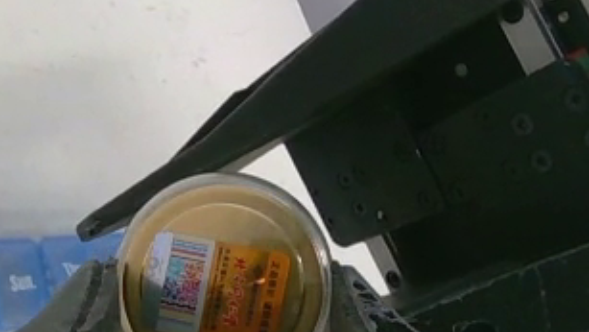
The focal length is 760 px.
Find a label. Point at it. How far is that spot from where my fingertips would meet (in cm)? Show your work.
Where the fingertips would meet: pixel (231, 279), depth ~ 14.9 cm
Label: pixel (212, 290), depth ~ 13.4 cm
Ahead = object depth - fingertip depth = 13.4 - 14.9 = -1.5 cm
Right of the fingertips ~ -0.3 cm
Down from the fingertips ~ 0.0 cm
Straight-line distance = sqrt(ahead**2 + right**2 + down**2) = sqrt((-1.5)**2 + (-0.3)**2 + 0.0**2) = 1.5 cm
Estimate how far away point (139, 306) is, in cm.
13.3
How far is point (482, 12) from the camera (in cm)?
16.7
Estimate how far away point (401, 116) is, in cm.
20.5
